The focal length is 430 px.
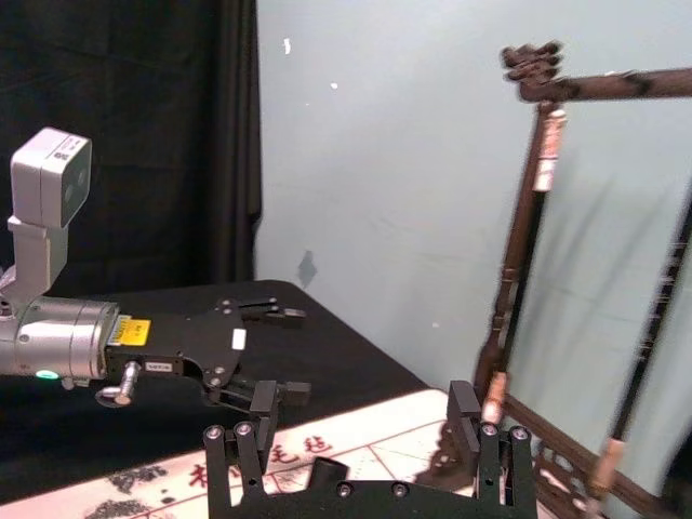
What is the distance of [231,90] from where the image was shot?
0.811 metres

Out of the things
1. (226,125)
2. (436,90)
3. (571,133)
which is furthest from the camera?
(226,125)

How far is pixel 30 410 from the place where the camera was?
1.344 feet

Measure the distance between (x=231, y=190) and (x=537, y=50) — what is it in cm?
67.5

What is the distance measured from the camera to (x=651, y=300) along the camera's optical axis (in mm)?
326

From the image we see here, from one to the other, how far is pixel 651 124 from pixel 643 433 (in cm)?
24.0

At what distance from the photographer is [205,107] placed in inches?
32.35

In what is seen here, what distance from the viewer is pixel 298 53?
76.4 centimetres

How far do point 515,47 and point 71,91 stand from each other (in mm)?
673

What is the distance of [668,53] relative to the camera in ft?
1.013

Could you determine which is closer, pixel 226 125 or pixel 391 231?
pixel 391 231

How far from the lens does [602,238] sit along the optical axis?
353 millimetres

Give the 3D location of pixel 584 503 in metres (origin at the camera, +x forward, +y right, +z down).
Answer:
(0.272, 0.156, 0.158)

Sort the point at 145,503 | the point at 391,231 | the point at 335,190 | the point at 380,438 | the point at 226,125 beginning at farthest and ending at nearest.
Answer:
the point at 226,125 → the point at 335,190 → the point at 391,231 → the point at 380,438 → the point at 145,503

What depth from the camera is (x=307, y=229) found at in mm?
781

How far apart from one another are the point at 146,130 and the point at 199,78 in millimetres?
141

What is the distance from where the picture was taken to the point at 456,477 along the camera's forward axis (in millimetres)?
349

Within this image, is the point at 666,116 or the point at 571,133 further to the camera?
the point at 571,133

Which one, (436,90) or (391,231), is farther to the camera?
(391,231)

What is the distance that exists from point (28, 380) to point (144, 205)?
1.385 ft

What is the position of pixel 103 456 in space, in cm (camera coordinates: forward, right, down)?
(36.6, -20.8, 17.1)

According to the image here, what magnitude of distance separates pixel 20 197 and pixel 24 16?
0.620 meters

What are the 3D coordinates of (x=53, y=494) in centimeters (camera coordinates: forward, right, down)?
(32.6, -22.4, 18.2)
